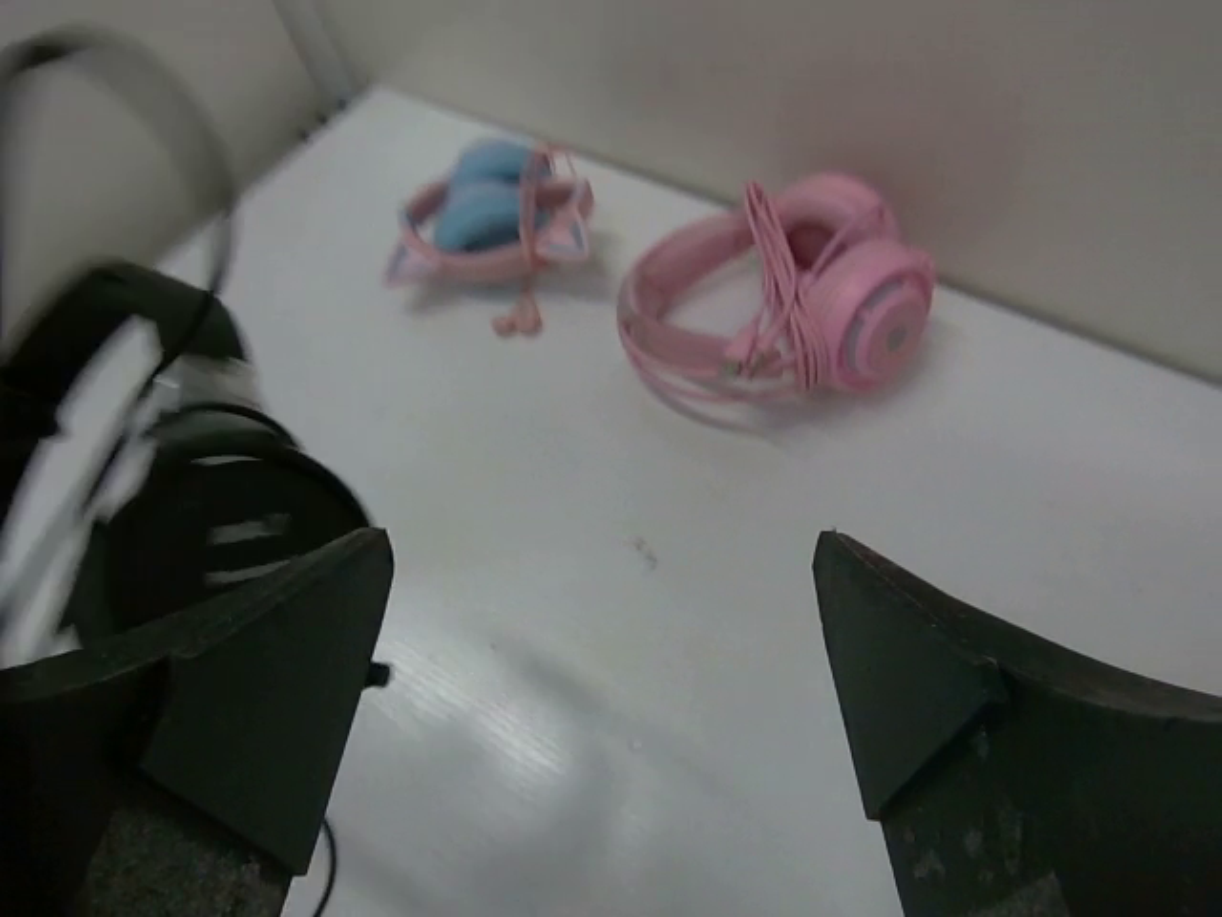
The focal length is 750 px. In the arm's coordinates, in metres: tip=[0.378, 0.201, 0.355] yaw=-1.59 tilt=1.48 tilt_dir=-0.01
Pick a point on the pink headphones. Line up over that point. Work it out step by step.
Pink headphones: pixel (802, 295)
Going straight down, the gripper lands at: (685, 819)
Gap right in the image ≈ 0.092 m
Gap up in the image ≈ 0.297 m
Image right, in the arm's axes = (cos(yaw), sin(yaw)) = (cos(-1.59), sin(-1.59)) = (-0.019, -1.000)
Image up, in the arm's axes = (-sin(yaw), cos(yaw)) = (1.000, -0.019)
Move = gap right × image right + gap up × image up = 0.092 × (-0.019, -1.000) + 0.297 × (1.000, -0.019) = (0.295, -0.098) m
Target = tip + move = (0.378, 0.201) + (0.295, -0.098) = (0.673, 0.103) m
Length of the move = √(0.295² + (-0.098)²) = 0.311 m
Lined up to begin with (within 0.02 m)? 0.311 ≥ 0.02, so no
